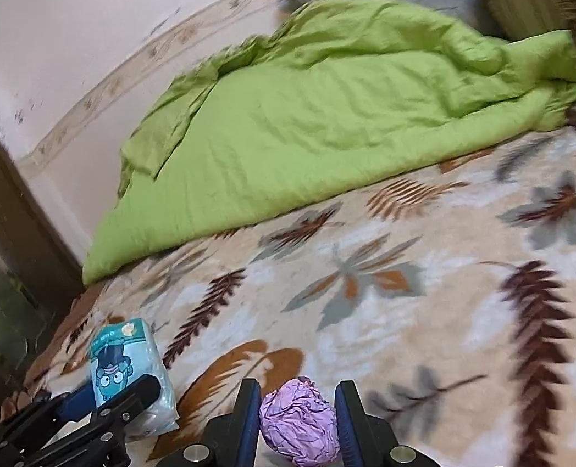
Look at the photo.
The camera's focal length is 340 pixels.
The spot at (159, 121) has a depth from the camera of 79.2cm.
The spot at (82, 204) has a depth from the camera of 117.6cm.
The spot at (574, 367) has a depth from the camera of 15.0cm.
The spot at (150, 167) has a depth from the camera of 75.0cm.
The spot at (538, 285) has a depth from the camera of 22.8cm.
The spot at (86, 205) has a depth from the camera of 117.7cm.
